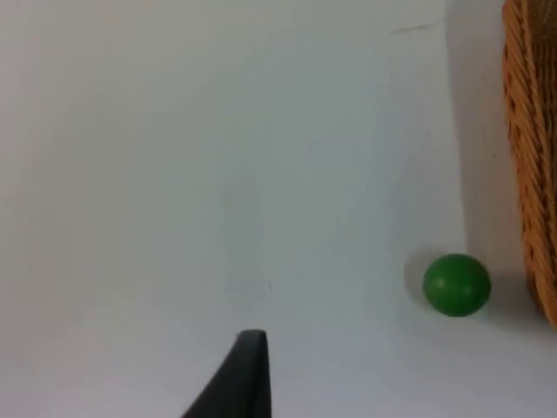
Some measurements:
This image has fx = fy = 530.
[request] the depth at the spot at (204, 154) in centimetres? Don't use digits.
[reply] Forty-one centimetres
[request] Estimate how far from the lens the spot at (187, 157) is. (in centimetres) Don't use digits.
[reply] Forty-one centimetres
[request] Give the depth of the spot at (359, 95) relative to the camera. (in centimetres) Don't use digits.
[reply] Forty-four centimetres
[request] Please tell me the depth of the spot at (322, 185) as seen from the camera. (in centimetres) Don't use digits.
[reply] Forty-one centimetres
